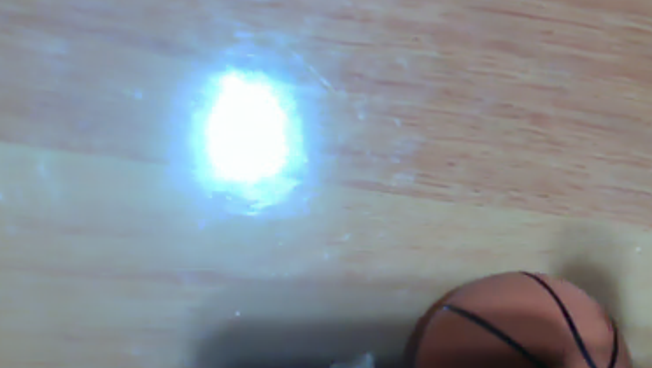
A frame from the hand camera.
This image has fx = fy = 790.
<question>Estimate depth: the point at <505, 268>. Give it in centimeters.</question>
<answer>Approx. 25.5 cm.</answer>
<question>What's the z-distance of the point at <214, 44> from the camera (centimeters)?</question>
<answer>Approx. 25.1 cm.</answer>
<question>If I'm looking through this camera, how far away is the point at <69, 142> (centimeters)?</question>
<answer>Approx. 24.4 cm.</answer>
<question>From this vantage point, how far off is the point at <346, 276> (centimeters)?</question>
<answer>Approx. 25.0 cm.</answer>
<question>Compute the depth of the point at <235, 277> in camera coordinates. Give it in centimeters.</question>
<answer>Approx. 24.6 cm.</answer>
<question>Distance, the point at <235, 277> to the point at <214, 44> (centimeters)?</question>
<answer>Approx. 7.3 cm.</answer>
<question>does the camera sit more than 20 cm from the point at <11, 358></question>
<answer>Yes.</answer>
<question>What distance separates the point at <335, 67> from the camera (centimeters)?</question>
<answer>Approx. 25.4 cm.</answer>
